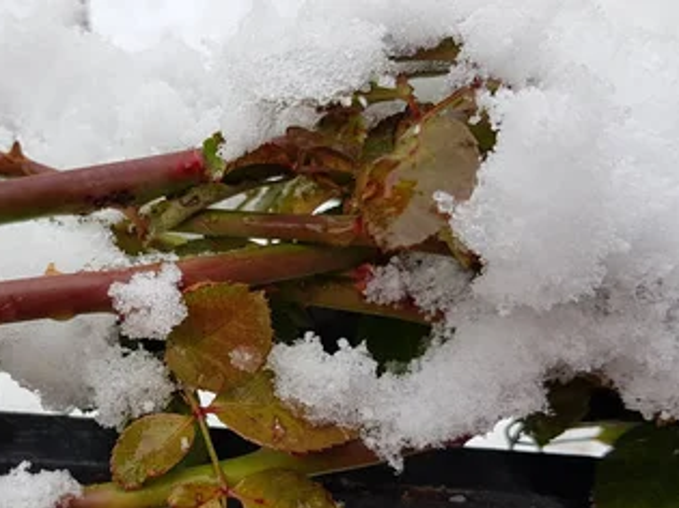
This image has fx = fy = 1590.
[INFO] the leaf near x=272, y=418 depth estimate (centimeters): 36
